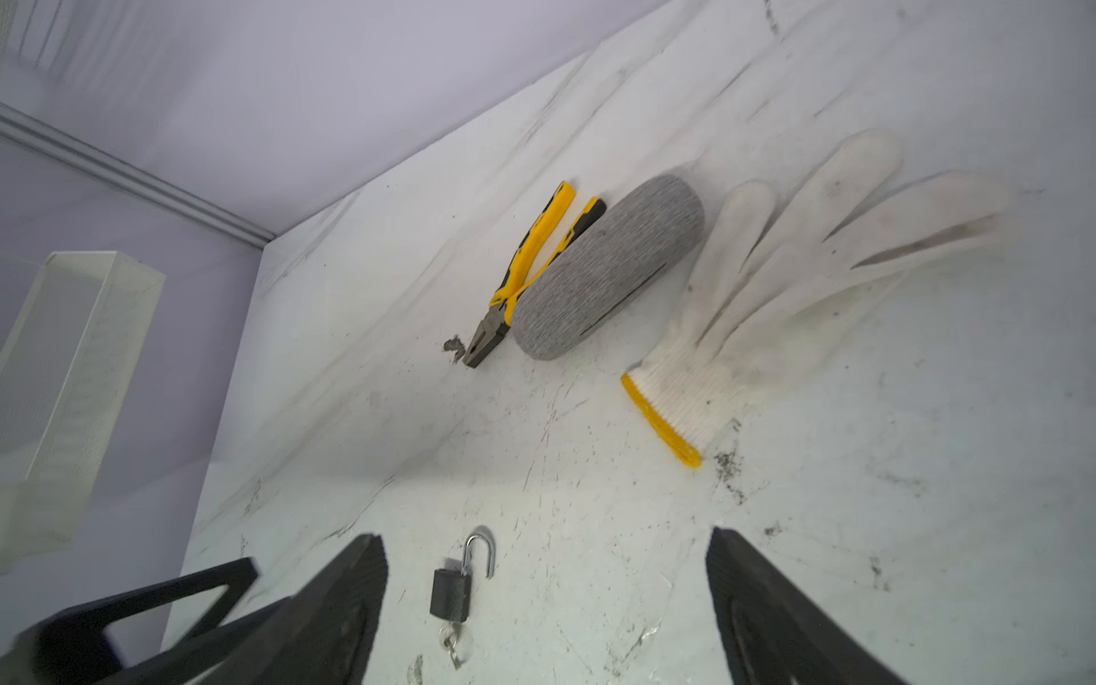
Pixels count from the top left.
Q1. If a line-scan sensor read this frame column by column starting from the left edge, which would it capture first, the pliers located at column 492, row 329 or the yellow cuff located at column 686, row 452?
A1. the pliers

Q2. Turned upside down by a half turn, would the image show the white glove located at column 778, row 293 in its left half?
A2. yes

Q3. Exchanging the white glove located at column 778, row 293 with the pliers located at column 492, row 329, does the white glove located at column 778, row 293 travel toward the image's left or right side?
A3. left

